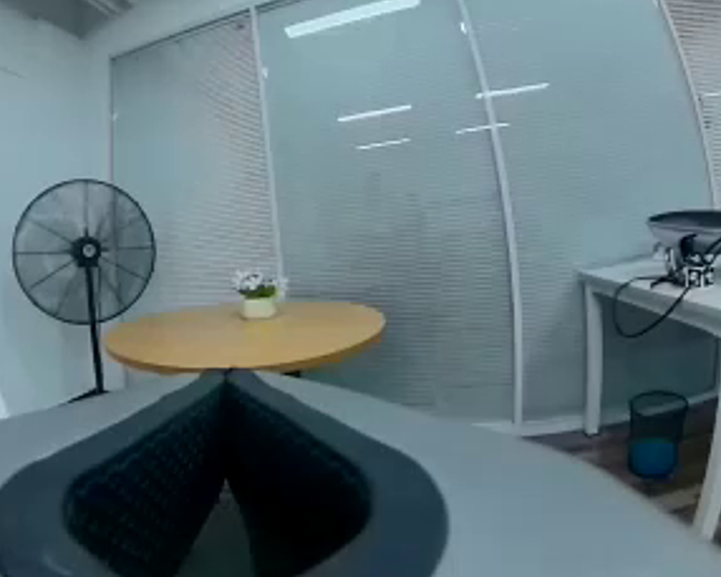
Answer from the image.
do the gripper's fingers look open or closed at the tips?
closed, tips touching

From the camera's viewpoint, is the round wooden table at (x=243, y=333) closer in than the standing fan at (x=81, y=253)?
Yes.

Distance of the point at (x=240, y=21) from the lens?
1.73 meters.

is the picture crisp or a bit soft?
a bit soft and low-res

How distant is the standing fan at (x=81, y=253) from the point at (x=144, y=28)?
1.53 meters.

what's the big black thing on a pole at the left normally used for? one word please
cooling

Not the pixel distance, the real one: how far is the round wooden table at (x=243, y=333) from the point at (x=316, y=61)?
1.43 meters.

